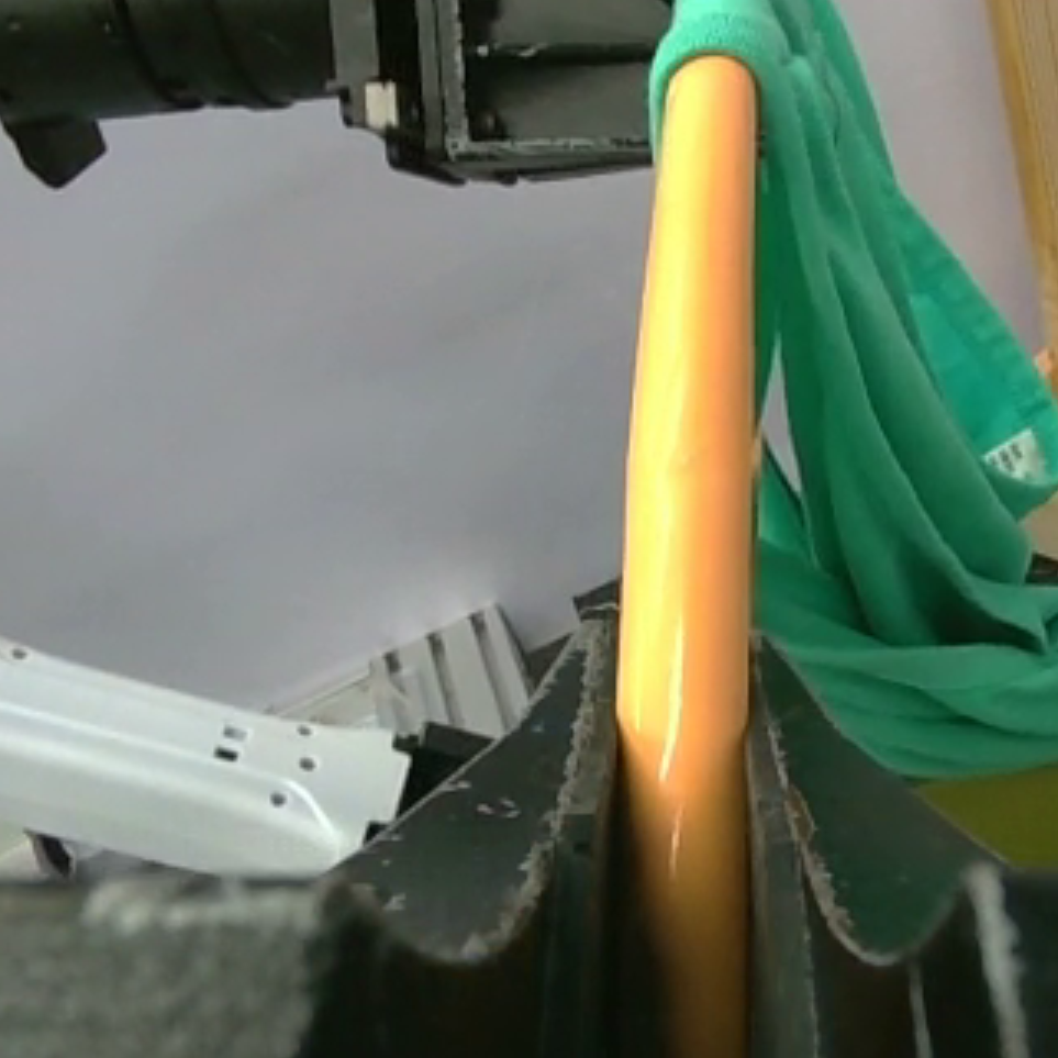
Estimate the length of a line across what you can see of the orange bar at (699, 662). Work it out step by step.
Real size: about 1.1 cm
Opposite edges: (620, 661), (748, 663)
Size in the image = sqrt((748 - 620)^2 + (663 - 661)^2) = 128 px
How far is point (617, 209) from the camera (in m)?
0.740
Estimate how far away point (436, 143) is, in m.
0.290
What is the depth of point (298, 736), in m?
0.492
